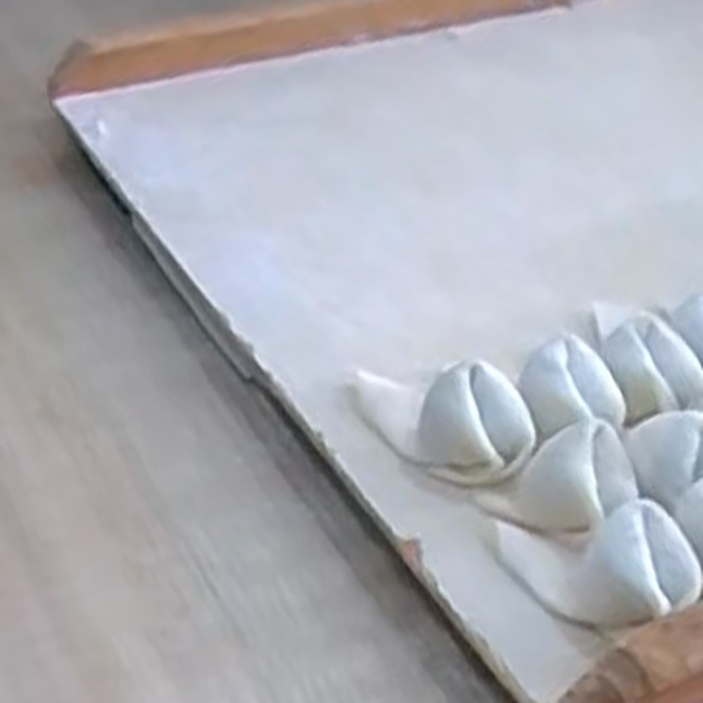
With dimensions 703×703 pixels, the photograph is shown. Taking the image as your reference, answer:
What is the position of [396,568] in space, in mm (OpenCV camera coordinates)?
(14, 66, 400)

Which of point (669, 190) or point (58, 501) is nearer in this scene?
point (58, 501)

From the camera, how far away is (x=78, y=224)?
1.679 ft

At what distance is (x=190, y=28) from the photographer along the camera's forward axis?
575mm

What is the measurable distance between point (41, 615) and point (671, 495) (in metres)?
0.184

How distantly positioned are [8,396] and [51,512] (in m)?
0.055

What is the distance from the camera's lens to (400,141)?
55.7 centimetres

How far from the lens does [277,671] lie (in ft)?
1.211

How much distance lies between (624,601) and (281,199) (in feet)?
0.747

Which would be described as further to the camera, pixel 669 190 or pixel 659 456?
pixel 669 190

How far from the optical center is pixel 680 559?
0.354 m

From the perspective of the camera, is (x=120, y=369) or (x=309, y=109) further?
(x=309, y=109)

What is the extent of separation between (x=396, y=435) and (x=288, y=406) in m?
0.038

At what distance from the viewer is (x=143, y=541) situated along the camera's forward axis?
15.72 inches

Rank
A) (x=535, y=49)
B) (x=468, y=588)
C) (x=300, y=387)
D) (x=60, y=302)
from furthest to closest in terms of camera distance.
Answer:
(x=535, y=49)
(x=60, y=302)
(x=300, y=387)
(x=468, y=588)

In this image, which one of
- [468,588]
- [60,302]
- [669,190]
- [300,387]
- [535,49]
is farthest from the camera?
[535,49]

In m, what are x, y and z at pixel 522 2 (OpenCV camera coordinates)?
(0.089, -0.183, 0.674)

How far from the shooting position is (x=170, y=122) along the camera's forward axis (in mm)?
554

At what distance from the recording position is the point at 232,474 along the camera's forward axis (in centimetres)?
42.2

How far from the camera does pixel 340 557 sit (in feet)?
1.322

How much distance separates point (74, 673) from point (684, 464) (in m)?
0.183

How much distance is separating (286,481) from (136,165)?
173mm

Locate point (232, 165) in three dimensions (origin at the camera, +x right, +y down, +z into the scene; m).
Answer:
(-0.049, -0.076, 0.529)
